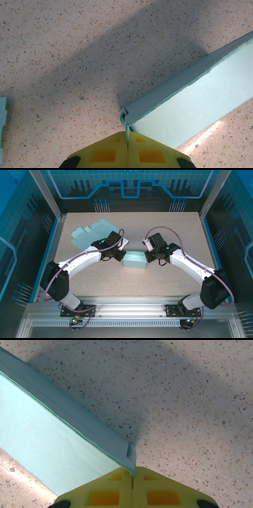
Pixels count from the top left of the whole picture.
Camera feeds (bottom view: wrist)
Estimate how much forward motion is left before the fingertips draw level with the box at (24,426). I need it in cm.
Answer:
3.3
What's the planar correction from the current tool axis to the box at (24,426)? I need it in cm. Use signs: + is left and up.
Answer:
(6.3, 0.7)
